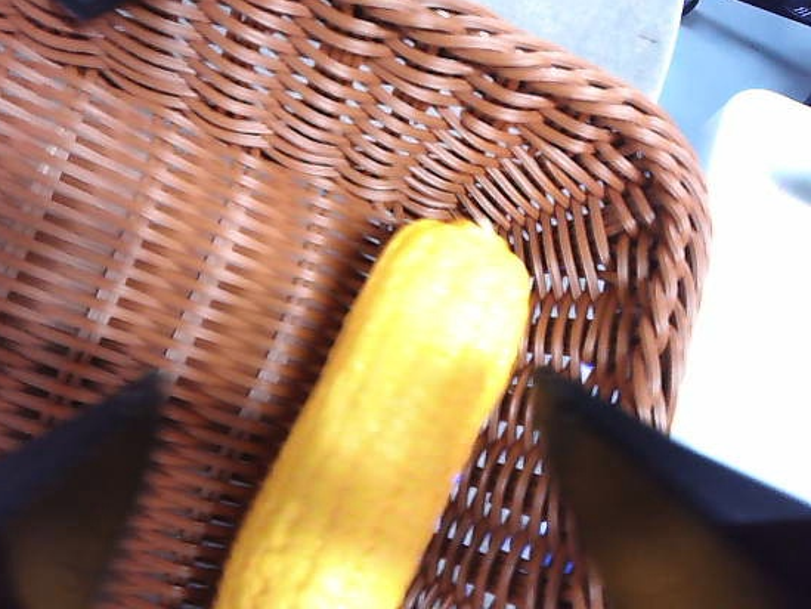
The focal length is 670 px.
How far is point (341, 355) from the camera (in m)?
0.181
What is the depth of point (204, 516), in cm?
20.1
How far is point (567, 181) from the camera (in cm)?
19.9
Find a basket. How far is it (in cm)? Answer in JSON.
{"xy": [166, 184], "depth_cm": 20.2}
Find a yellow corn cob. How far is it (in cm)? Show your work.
Location: (336, 531)
Endpoints: (311, 398), (458, 470)
Apparent span = √((458 - 311)² + (470 - 398)²) = 164 px
Actual span ≈ 4.3 cm
Distance = focal length · actual span / apparent span = 670 · 4.3 / 164 = 17.6 cm
